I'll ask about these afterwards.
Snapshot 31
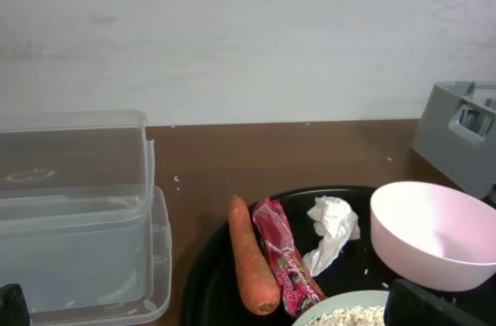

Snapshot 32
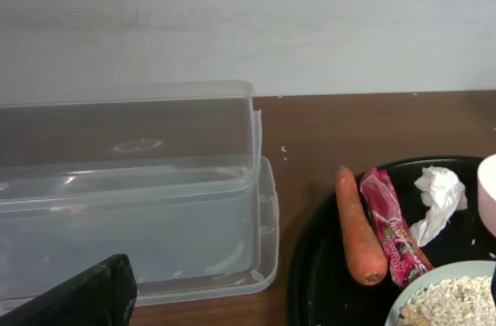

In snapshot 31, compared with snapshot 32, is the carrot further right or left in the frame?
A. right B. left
B
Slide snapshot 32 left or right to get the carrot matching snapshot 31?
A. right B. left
B
